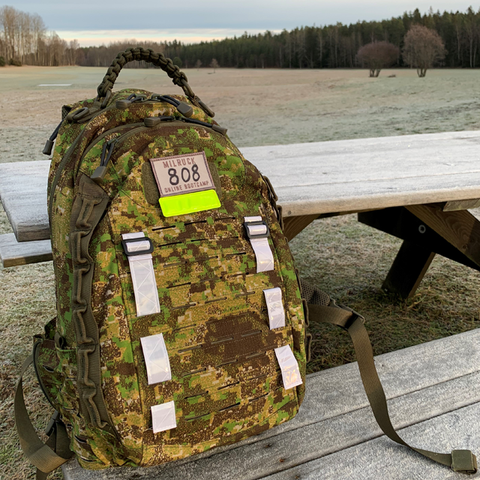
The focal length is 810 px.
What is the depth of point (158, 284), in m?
1.022
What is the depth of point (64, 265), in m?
1.040
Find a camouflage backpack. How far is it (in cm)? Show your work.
Location: (169, 288)
Endpoints: (120, 55), (202, 449)
Span in pixels = sqrt((202 - 120)^2 + (449 - 55)^2) = 402 px
Actual span: about 52.1 cm
Distance from the camera = focal length * actual span / span in pixels = 810 * 52.1 / 402 = 105.0 cm
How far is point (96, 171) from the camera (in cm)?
102.0
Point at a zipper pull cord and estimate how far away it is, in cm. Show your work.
Location: (103, 161)
Endpoints: (96, 183), (114, 138)
Span in pixels = sqrt((114 - 96)^2 + (183 - 138)^2) = 48 px
Actual span: about 6.2 cm
Distance from the camera = focal length * actual span / span in pixels = 810 * 6.2 / 48 = 104.6 cm
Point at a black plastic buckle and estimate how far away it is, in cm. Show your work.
Location: (137, 251)
Endpoints: (123, 247), (152, 246)
Span in pixels = sqrt((152 - 123)^2 + (247 - 246)^2) = 29 px
Actual span: about 3.7 cm
Distance from the camera = focal length * actual span / span in pixels = 810 * 3.7 / 29 = 103.3 cm
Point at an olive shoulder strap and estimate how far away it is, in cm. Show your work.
Location: (372, 374)
Endpoints: (303, 283), (471, 473)
Span in pixels = sqrt((471 - 303)^2 + (473 - 283)^2) = 254 px
Actual span: about 36.4 cm
Distance from the camera = focal length * actual span / span in pixels = 810 * 36.4 / 254 = 116.1 cm
